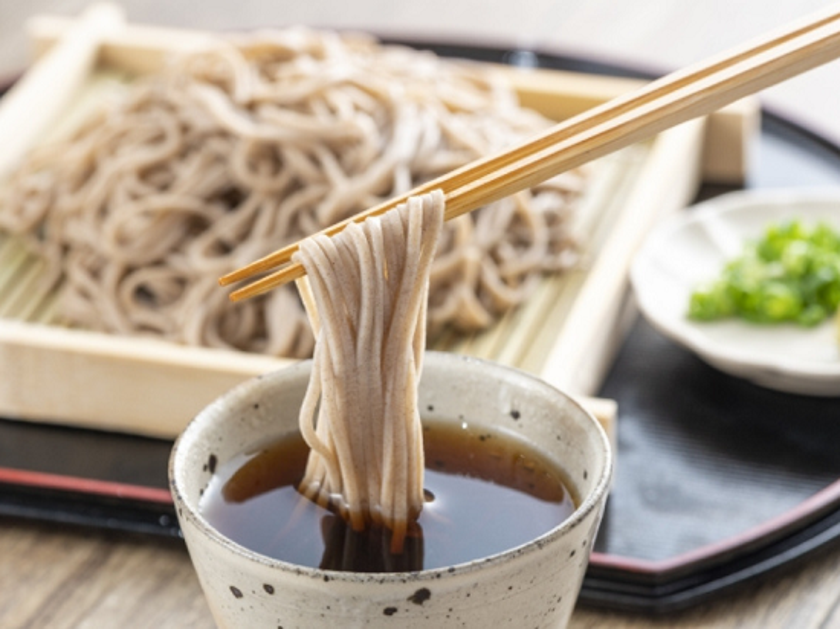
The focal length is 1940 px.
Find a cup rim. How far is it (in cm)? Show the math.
Position in the image: (413, 574)
Edge pixels: (174, 495), (611, 477)
Apparent size = √((611 − 174)² + (495 − 477)²) = 437 px
Physical size ≈ 8.0 cm
Depth = focal length × physical size / apparent size = 1940 × 8.0 / 437 = 35.5 cm
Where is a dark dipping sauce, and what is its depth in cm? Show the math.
Position in the image: (445, 532)
Edge pixels: (206, 516), (570, 495)
Apparent size = √((570 − 206)² + (516 − 495)²) = 365 px
Physical size ≈ 7.3 cm
Depth = focal length × physical size / apparent size = 1940 × 7.3 / 365 = 38.8 cm
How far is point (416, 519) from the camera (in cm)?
38.5
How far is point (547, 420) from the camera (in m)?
0.394
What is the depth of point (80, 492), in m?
0.497
